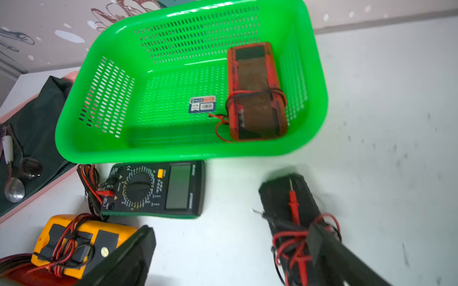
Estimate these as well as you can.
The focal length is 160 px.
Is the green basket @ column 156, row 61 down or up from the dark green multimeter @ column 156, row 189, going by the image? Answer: Up.
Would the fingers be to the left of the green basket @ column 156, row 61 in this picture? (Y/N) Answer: N.
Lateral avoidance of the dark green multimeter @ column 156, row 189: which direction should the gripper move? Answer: Right.
